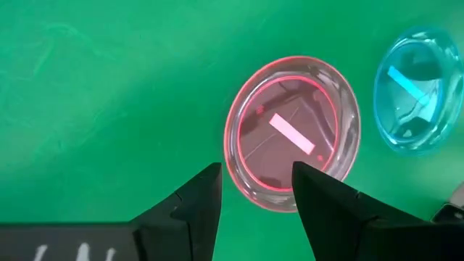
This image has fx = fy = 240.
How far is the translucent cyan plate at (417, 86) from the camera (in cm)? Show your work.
Real span ≈ 16.3 cm
Opposite edges: (416, 154), (420, 28)
Span in the image = √((420 - 416)² + (154 - 28)²) = 126 px
Distance = focal length × real span / span in the image = 240 × 16.3 / 126 = 31.0 cm
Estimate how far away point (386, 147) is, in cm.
29.8
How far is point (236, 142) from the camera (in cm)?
22.9
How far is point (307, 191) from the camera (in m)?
0.088
